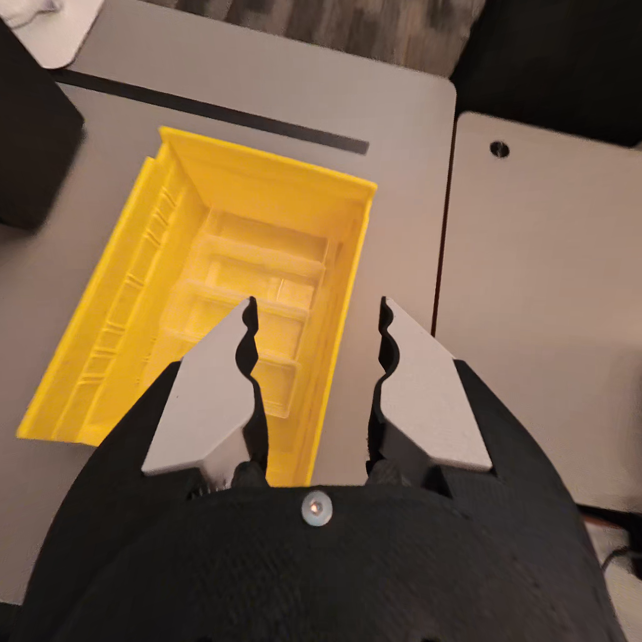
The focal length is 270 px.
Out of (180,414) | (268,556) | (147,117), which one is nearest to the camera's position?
(268,556)

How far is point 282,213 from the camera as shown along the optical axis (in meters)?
0.320

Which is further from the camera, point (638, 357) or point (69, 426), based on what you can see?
point (638, 357)

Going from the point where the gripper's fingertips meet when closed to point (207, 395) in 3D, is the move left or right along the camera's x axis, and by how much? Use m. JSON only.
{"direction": "left", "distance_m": 0.031}

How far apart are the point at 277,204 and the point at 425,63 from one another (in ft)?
5.603

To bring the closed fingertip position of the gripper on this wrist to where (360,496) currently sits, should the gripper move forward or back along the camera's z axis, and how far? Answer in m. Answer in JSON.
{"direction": "back", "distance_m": 0.101}

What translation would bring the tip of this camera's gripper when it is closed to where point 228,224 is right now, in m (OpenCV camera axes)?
(-0.116, -0.109, 0.190)

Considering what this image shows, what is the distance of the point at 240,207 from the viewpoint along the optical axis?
32.7cm

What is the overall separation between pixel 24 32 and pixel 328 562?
69.5 centimetres

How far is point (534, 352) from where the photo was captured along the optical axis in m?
0.375

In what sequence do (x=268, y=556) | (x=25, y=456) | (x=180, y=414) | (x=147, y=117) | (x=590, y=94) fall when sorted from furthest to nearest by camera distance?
(x=590, y=94)
(x=147, y=117)
(x=25, y=456)
(x=180, y=414)
(x=268, y=556)

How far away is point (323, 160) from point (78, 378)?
37.7 cm

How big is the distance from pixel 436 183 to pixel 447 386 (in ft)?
1.316

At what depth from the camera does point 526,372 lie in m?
0.368

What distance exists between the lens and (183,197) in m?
0.295

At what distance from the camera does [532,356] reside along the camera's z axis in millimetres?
374

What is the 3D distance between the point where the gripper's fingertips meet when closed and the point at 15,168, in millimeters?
374

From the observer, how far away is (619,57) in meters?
0.472

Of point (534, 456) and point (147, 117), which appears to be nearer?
point (534, 456)

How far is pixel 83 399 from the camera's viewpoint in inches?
9.08

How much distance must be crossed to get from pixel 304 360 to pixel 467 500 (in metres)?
0.264

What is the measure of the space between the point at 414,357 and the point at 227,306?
0.896ft

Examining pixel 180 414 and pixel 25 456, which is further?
pixel 25 456

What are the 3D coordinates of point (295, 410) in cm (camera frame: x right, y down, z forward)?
(-2.8, 10.1, 30.3)

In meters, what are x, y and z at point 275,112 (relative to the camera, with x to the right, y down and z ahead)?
(-0.066, -0.303, 0.391)

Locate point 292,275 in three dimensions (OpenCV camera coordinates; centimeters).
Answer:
(-3.5, -5.7, 33.6)

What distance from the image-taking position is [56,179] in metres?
0.329
